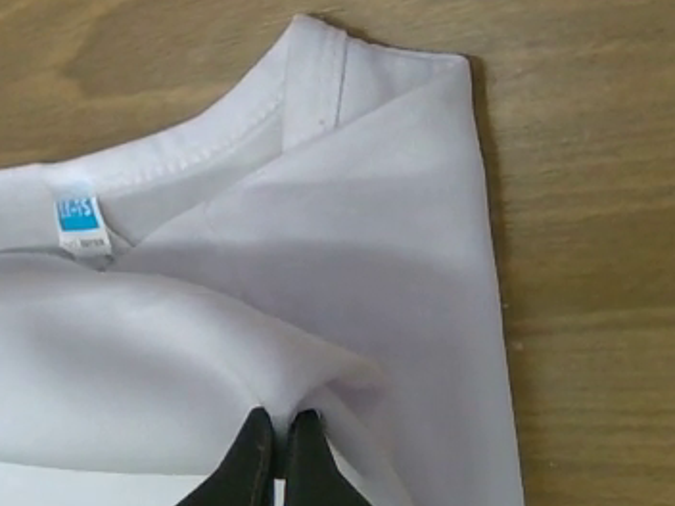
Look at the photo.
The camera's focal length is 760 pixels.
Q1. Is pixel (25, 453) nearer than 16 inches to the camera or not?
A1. yes

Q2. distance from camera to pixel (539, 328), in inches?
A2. around 7.6 inches

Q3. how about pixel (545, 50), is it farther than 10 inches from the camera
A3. no

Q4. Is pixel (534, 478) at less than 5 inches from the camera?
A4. no

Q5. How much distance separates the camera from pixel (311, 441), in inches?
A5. around 4.8 inches

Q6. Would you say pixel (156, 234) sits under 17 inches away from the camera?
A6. yes

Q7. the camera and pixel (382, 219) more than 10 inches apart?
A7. no

